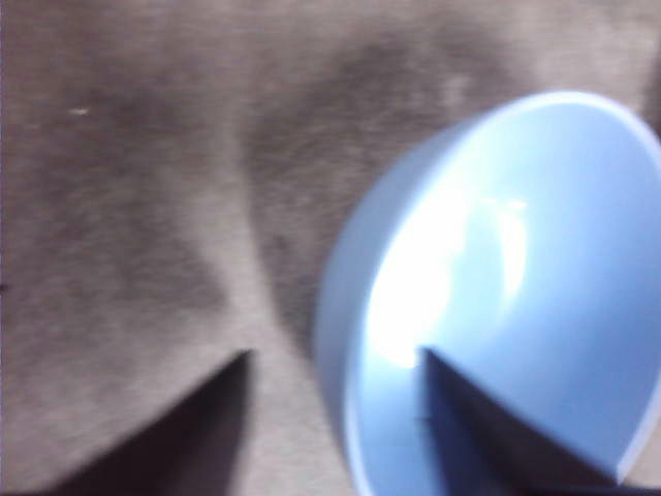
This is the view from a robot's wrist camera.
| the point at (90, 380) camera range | 129 mm. |
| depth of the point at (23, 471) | 124 mm. |
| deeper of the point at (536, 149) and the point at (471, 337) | The point at (471, 337). |
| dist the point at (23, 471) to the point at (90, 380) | 29 mm. |
